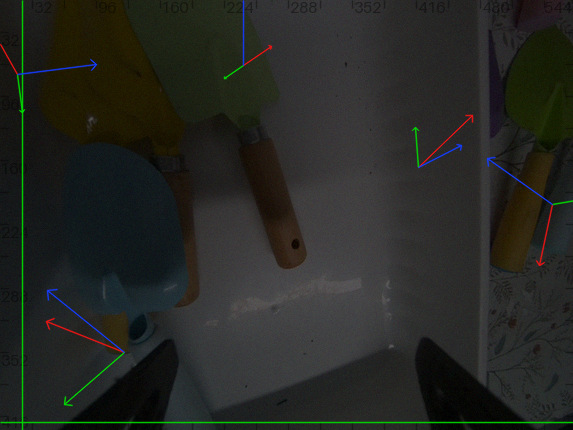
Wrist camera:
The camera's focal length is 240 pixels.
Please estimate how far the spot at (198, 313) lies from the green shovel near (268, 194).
3.8 inches.
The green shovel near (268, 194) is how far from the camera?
5.7 inches.
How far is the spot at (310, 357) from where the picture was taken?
7.8 inches.
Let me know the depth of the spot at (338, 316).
7.8 inches.
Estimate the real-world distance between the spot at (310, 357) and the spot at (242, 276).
3.5 inches.
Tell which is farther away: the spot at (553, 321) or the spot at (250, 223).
The spot at (553, 321).
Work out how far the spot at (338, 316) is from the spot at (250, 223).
4.1 inches.
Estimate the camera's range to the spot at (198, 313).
6.8 inches.
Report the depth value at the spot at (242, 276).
6.9 inches.
